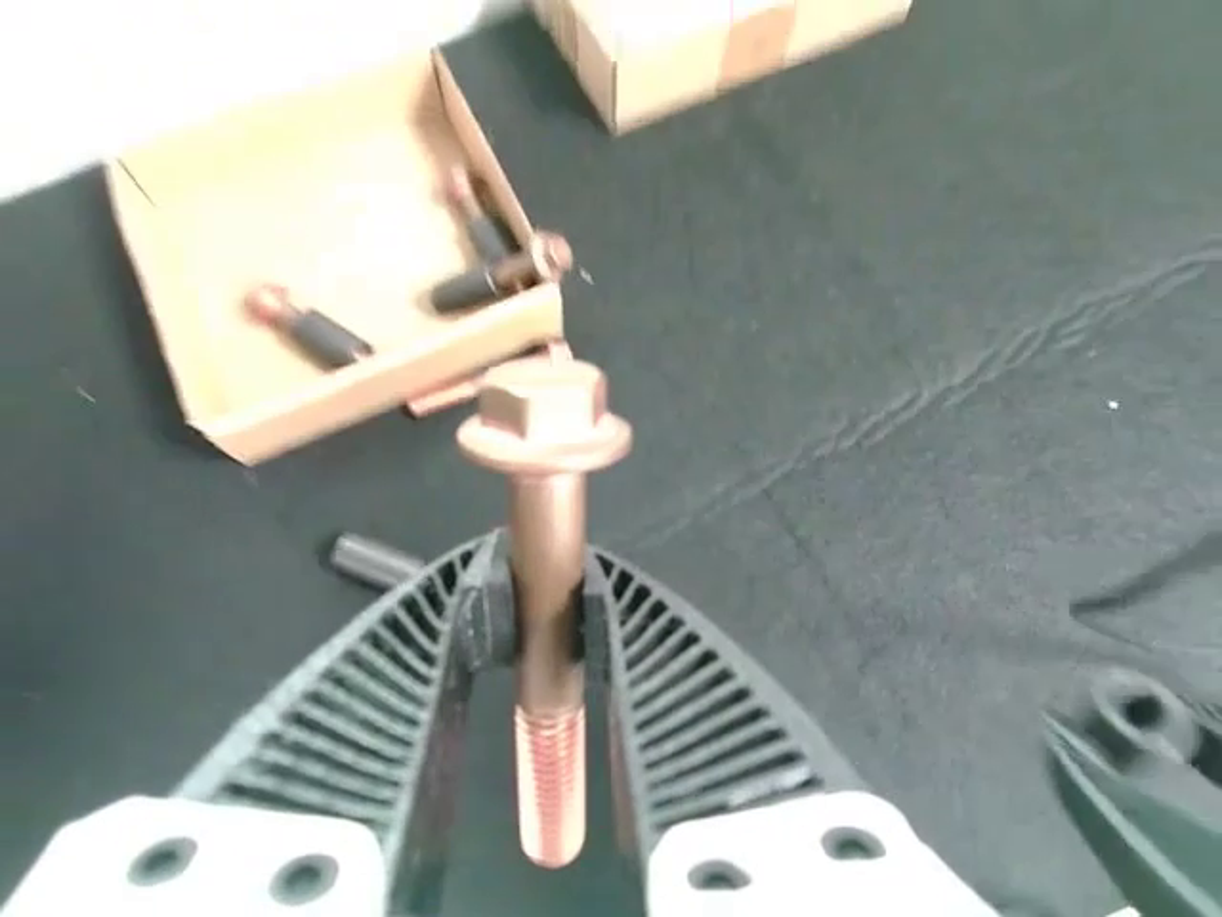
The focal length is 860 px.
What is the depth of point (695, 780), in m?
0.08
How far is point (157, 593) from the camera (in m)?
0.36
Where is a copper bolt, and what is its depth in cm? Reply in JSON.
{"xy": [545, 428], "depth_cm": 11.6}
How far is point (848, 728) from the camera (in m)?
0.34
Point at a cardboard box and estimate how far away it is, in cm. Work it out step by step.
Pixel: (302, 191)
Opposite edges: (270, 100), (392, 405)
Apparent span = sqrt((392 - 270)^2 + (405 - 100)^2) = 328 px
Physical span ≈ 15.5 cm
Distance from the camera = focal length * physical span / apparent span = 860 * 15.5 / 328 = 40.6 cm
